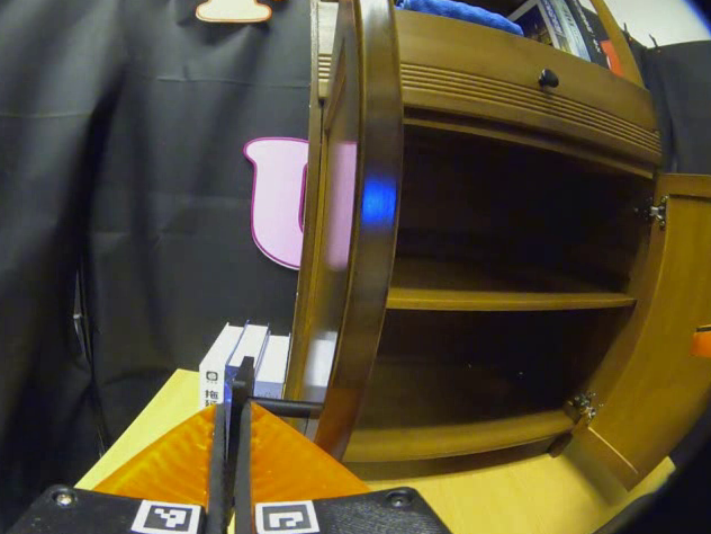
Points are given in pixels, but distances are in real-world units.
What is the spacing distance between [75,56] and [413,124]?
1.694ft

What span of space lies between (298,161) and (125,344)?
21.70 inches

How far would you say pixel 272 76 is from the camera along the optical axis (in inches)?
25.02

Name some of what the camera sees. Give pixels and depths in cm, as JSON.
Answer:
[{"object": "handle", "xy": [289, 407], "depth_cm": 15.0}]

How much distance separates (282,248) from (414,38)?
0.525 metres

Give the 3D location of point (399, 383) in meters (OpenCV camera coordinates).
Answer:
(0.101, 0.260, 0.689)

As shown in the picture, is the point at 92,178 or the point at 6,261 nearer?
the point at 6,261

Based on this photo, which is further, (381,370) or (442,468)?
(381,370)

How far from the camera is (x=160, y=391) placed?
63.5cm

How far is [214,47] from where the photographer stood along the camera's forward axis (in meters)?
0.575

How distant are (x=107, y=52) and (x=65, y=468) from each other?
3.099 ft

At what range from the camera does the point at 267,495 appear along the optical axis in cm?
7.5

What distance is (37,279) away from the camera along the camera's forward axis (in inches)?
13.86

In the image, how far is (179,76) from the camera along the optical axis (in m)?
0.563

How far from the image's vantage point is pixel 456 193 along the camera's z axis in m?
0.695

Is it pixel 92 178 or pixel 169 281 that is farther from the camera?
pixel 169 281

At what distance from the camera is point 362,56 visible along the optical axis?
0.405ft

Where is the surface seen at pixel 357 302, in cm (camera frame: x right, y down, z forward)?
(0.1, 1.6, 14.5)
